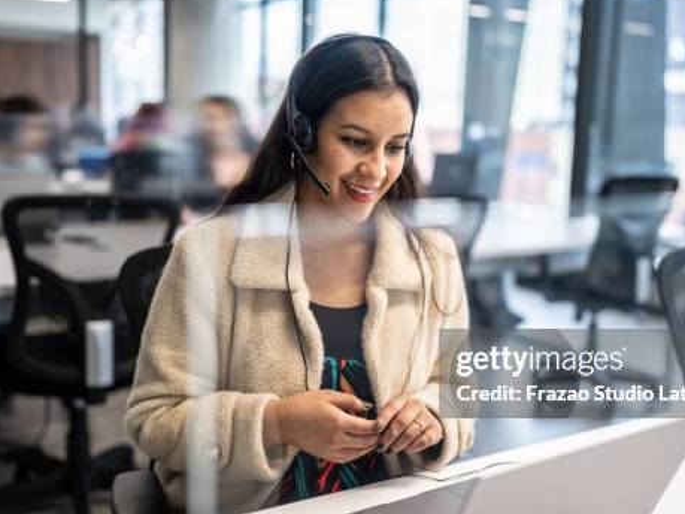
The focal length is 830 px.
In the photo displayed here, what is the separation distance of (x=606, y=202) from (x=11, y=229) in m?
2.25

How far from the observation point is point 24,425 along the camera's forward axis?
270 centimetres

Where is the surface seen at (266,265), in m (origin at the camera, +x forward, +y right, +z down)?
(1.11, -0.10, 0.01)

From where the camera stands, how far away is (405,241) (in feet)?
4.00

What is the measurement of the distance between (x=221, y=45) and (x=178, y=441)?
1.17 meters

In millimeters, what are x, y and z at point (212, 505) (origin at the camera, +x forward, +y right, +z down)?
(1087, -171, 327)

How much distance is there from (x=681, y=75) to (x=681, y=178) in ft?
1.88

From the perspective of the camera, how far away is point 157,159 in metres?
3.04

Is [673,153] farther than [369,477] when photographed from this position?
Yes

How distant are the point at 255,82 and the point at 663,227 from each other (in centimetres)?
193

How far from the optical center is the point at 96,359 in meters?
1.79

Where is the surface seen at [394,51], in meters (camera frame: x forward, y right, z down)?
(1.09, 0.07, -0.27)

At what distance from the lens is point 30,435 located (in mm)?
2631

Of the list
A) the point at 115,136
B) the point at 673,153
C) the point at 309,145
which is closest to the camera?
the point at 309,145

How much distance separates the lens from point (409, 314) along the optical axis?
1167 millimetres

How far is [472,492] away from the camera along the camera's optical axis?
2.08 ft

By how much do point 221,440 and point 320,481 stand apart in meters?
0.14

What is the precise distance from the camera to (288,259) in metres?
1.12

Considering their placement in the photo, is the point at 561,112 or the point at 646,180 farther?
the point at 561,112

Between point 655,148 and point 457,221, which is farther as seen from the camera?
point 655,148

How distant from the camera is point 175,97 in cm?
252

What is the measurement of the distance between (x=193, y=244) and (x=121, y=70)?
1.30 metres

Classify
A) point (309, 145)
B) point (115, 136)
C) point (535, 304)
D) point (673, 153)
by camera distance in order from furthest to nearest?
point (673, 153)
point (115, 136)
point (535, 304)
point (309, 145)
